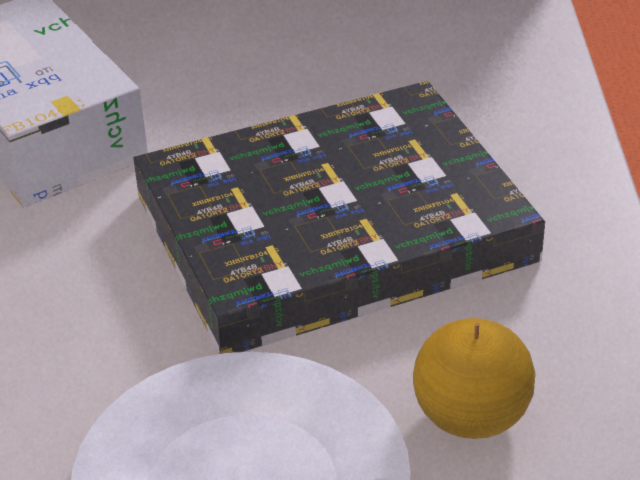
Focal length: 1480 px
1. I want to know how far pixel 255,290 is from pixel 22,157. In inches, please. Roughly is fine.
8
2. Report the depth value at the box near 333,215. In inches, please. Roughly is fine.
37
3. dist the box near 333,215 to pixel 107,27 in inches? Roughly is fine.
14
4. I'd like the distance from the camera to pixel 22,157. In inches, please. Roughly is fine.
39
